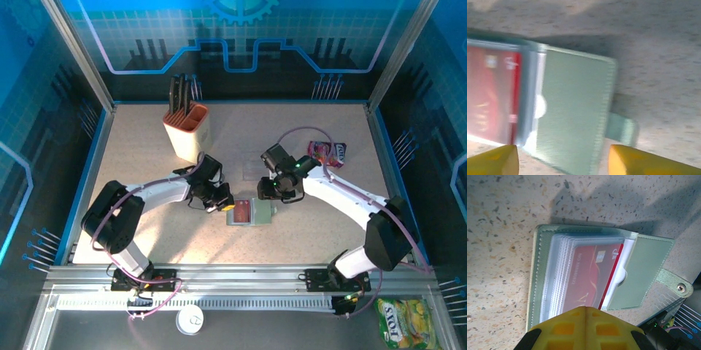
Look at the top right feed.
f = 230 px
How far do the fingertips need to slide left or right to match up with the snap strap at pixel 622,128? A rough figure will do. The horizontal offset in the image from the tool tip to the snap strap at pixel 622,128 is 0.05 m to the right.
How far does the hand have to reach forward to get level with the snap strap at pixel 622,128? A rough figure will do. In the pointing direction, the distance still to close between the jaws and the snap strap at pixel 622,128 is 0.08 m.
